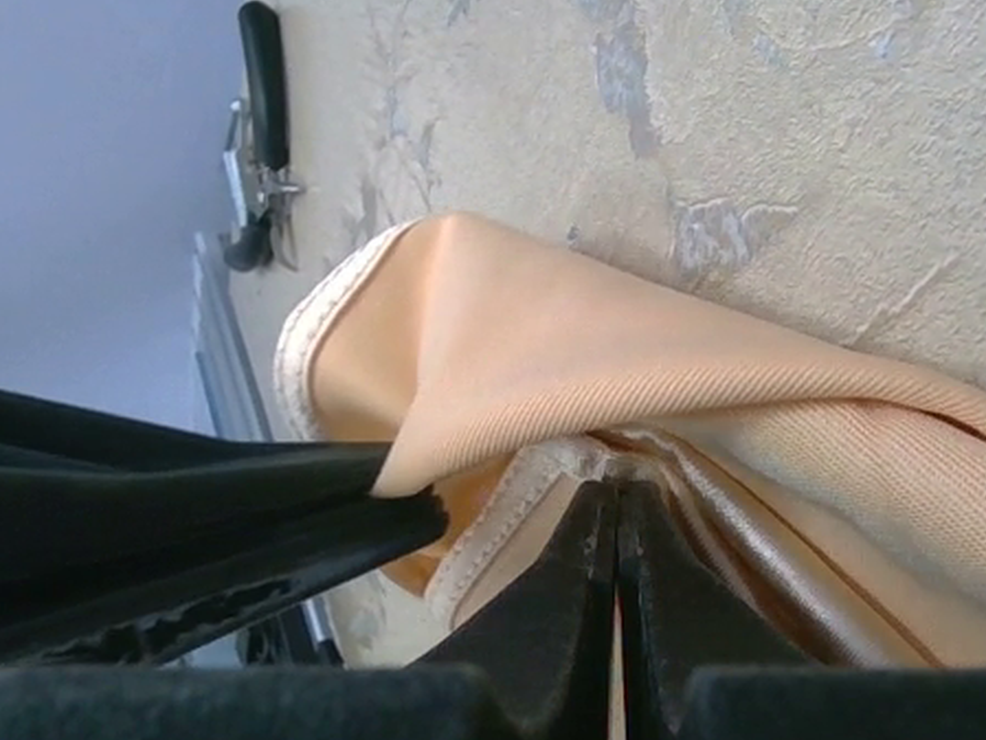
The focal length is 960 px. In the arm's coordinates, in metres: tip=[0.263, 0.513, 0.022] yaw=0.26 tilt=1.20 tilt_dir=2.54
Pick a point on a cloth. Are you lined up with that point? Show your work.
Cloth: pixel (903, 523)
Spot straight below the gripper: (618, 499)
Error right in the image ≈ 0.057 m
Error up in the image ≈ 0.007 m, after correcting for the viewing angle (in raw pixels, the point is below the landing spot)
Image right, in the arm's axes = (cos(yaw), sin(yaw)) = (cos(0.26), sin(0.26)) = (0.966, 0.257)
Image up, in the arm's axes = (-sin(yaw), cos(yaw)) = (-0.257, 0.966)
Move = error right · image right + error up · image up = 0.057 · (0.966, 0.257) + 0.007 · (-0.257, 0.966) = (0.053, 0.021) m
Goal = tip + move = (0.263, 0.513) + (0.053, 0.021) = (0.316, 0.534) m
Length of the move = √(0.053² + 0.021²) = 0.057 m
Lined up (within 0.02 m)? 0.057 ≥ 0.02, so no
